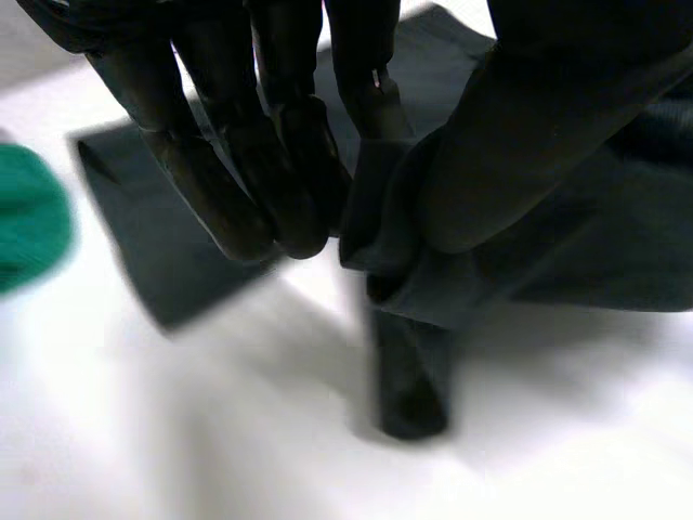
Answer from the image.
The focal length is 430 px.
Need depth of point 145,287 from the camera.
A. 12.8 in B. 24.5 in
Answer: A
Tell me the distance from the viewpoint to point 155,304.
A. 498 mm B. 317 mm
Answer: B
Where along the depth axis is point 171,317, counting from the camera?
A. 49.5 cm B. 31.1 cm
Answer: B
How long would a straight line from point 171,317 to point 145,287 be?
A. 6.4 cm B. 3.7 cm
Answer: B
